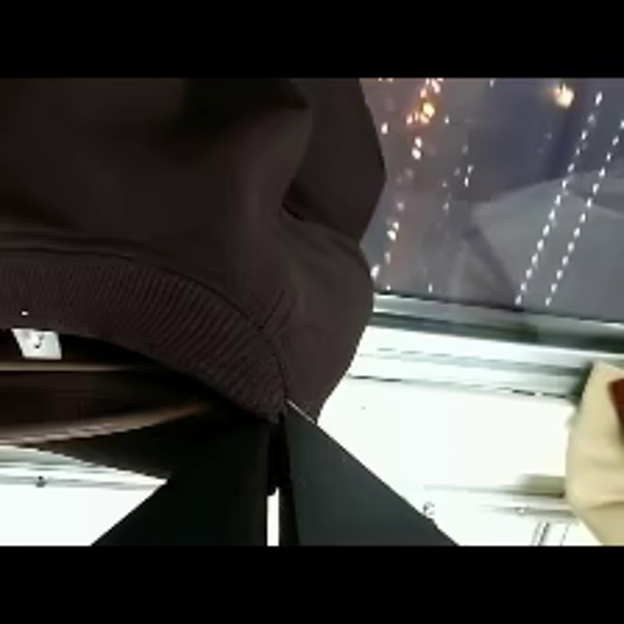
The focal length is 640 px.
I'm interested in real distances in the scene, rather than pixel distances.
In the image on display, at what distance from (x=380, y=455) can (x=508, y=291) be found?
151 mm

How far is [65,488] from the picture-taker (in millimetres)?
468

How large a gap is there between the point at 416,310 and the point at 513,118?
13.4 centimetres

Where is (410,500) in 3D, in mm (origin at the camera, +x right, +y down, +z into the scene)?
(109, 120, 498)

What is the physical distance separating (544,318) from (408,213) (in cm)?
13.2

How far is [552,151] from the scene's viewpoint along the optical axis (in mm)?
406

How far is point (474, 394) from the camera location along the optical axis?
46.9 cm

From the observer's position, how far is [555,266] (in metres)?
0.439

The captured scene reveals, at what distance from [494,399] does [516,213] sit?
0.450ft

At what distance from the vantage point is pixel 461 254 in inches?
16.85

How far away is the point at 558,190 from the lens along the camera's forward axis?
16.45 inches

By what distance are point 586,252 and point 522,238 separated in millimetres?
48

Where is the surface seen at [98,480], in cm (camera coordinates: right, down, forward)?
(-12.6, 9.9, 46.8)

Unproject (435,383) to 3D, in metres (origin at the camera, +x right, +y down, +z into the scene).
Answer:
(0.119, 0.027, 0.462)

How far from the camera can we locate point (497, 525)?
0.519 m

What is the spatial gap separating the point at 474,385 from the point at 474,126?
181 mm

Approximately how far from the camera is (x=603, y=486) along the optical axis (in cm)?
48.9

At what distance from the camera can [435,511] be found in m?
0.504
